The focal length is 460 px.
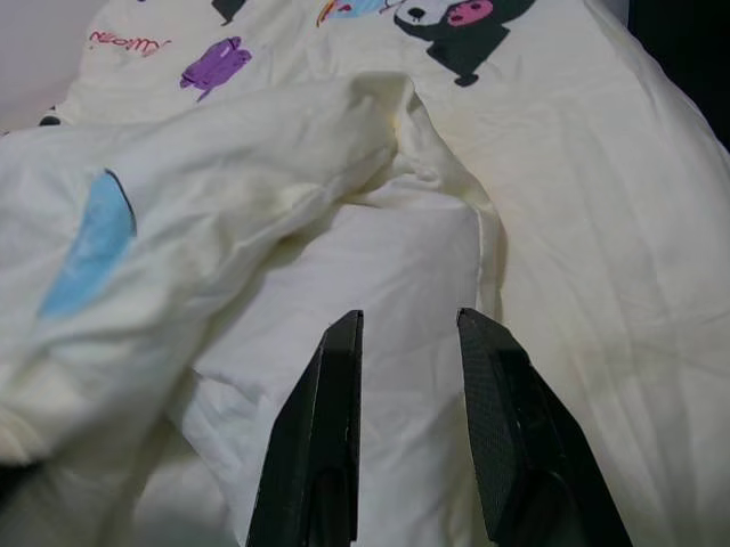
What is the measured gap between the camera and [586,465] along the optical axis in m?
0.070

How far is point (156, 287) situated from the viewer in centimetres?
17.8

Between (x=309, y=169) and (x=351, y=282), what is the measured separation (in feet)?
0.168

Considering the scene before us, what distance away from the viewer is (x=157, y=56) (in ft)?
2.019

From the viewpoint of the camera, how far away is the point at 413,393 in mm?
149

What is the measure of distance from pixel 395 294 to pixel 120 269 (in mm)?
110

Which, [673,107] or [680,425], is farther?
[673,107]

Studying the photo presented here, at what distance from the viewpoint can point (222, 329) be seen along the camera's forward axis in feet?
0.636

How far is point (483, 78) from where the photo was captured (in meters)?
0.316

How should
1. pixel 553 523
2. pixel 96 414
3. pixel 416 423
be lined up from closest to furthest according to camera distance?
pixel 553 523, pixel 416 423, pixel 96 414

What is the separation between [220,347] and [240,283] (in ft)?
0.089

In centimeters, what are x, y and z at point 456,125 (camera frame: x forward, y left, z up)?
(29.3, -5.9, 9.1)

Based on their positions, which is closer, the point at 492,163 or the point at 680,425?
the point at 680,425

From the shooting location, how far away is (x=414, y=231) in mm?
180

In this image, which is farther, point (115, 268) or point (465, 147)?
point (465, 147)

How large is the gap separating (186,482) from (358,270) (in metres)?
0.132

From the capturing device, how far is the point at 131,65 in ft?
2.039

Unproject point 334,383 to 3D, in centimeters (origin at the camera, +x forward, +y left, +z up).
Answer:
(8.2, 0.5, -2.0)

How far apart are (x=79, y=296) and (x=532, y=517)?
186 mm

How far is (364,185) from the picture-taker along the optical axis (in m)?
0.203

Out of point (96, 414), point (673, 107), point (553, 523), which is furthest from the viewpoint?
point (673, 107)

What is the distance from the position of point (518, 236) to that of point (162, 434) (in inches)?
7.59

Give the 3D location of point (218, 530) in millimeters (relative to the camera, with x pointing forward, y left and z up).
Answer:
(206, 65, -116)
